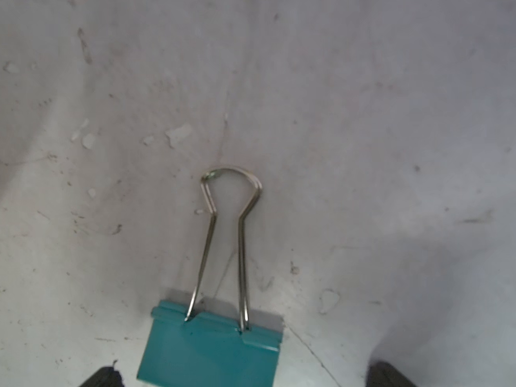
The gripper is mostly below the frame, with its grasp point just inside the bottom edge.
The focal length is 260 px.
Question: Checking alignment with the teal folded-metal binder clip seen at (212, 362): does the arm go left or right?
Answer: Left.

Question: How far away does the teal folded-metal binder clip seen at (212, 362) sit from the point where this was shot, in m? Round it.
Answer: 0.10 m.

